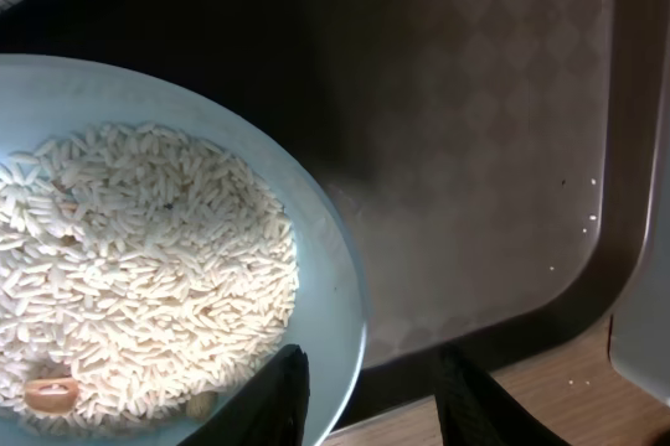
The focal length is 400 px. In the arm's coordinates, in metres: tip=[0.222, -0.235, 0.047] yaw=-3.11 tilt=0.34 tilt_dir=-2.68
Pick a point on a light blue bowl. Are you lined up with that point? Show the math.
Light blue bowl: at (338, 285)
Spot straight below the gripper: (342, 323)
Offset right in the picture ~ 0.000 m
Offset up in the picture ~ 0.008 m
Picture right, in the arm's axes = (cos(yaw), sin(yaw)) = (cos(-3.11), sin(-3.11)) = (-1.000, -0.032)
Picture up, in the arm's axes = (-sin(yaw), cos(yaw)) = (0.032, -1.000)
Move = offset right * picture right + offset up * picture up = 0.000 * (-1.000, -0.032) + 0.008 * (0.032, -1.000) = (0.000, -0.008) m
New position = tip + move = (0.222, -0.235) + (0.000, -0.008) = (0.222, -0.243) m
Length of the move = sqrt(0.000**2 + (-0.008)**2) = 0.008 m
Lined up (within 0.02 m)? 0.008 < 0.02, so yes
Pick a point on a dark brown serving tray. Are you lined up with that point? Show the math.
Dark brown serving tray: at (488, 186)
Spot straight below the gripper: (342, 323)
Offset right in the picture ~ 0.066 m
Offset up in the picture ~ 0.028 m
Picture right, in the arm's axes = (cos(yaw), sin(yaw)) = (cos(-3.11), sin(-3.11)) = (-1.000, -0.032)
Picture up, in the arm's axes = (-sin(yaw), cos(yaw)) = (0.032, -1.000)
Move = offset right * picture right + offset up * picture up = 0.066 * (-1.000, -0.032) + 0.028 * (0.032, -1.000) = (-0.065, -0.030) m
New position = tip + move = (0.222, -0.235) + (-0.065, -0.030) = (0.157, -0.265) m
Length of the move = sqrt((-0.065)**2 + (-0.030)**2) = 0.072 m
Lined up (within 0.02 m)? 0.072 >= 0.02, so no
